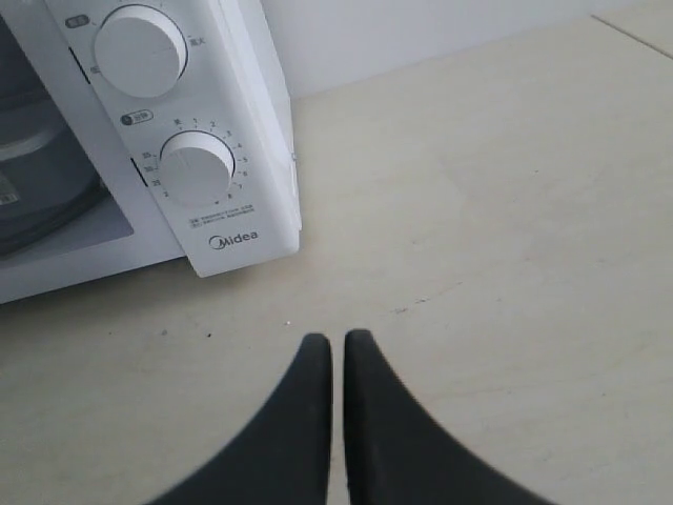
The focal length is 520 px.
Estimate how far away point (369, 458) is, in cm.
7.0
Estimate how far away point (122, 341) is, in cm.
38.7
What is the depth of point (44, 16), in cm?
28.8
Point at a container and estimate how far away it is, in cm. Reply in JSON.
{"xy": [33, 179], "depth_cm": 43.4}
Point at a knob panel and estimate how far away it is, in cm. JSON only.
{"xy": [195, 166], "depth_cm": 31.8}
